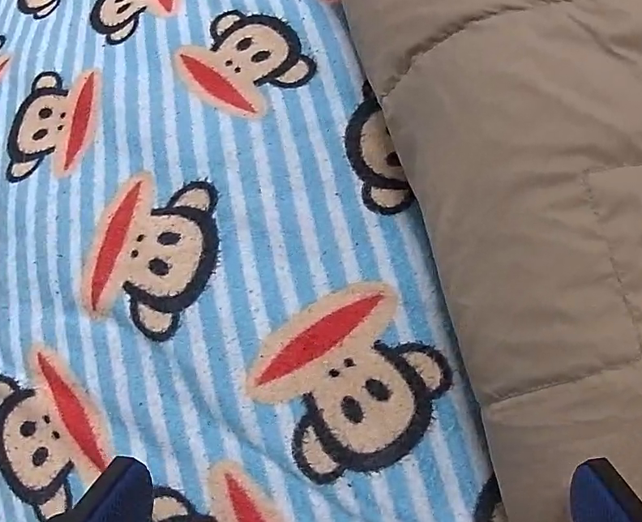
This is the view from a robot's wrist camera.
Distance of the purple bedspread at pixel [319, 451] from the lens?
The camera can't see the purple bedspread from here.

Estimate how far the spot at [544, 110] lies from the spot at [194, 66] in the physical scene.
21.4 centimetres

How far away does the spot at [121, 233] sit from the point where this was shot?
24.4 centimetres

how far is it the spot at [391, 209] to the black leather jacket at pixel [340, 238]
I can't spot any black leather jacket.

